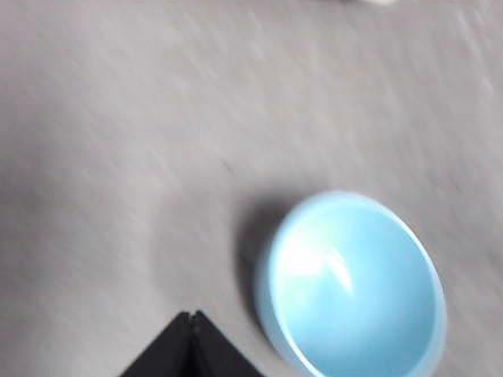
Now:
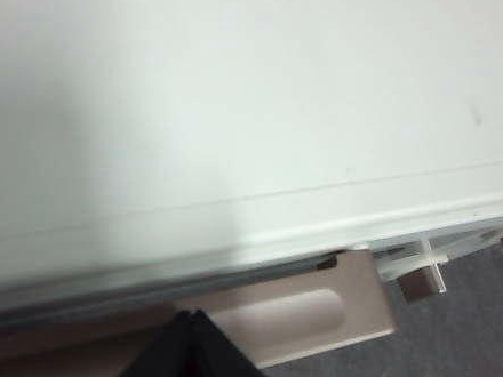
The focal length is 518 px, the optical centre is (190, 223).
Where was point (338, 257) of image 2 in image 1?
out of view
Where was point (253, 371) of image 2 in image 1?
on the gripper
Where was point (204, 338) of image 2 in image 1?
on the gripper
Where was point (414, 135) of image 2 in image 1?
out of view
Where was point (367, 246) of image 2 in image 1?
out of view
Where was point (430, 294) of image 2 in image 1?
out of view
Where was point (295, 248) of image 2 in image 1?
out of view
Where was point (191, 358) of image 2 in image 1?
on the gripper
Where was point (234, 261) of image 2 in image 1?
out of view
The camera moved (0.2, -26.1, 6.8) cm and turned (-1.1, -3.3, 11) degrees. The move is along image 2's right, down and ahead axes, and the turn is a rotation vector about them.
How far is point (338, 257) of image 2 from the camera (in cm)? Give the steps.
Same point in image 1: out of view, so can't triangulate
Depth ≈ 15.4 cm
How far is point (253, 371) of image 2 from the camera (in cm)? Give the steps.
Same point in image 1: it moves with the camera, so can't triangulate
Depth ≈ 9.7 cm
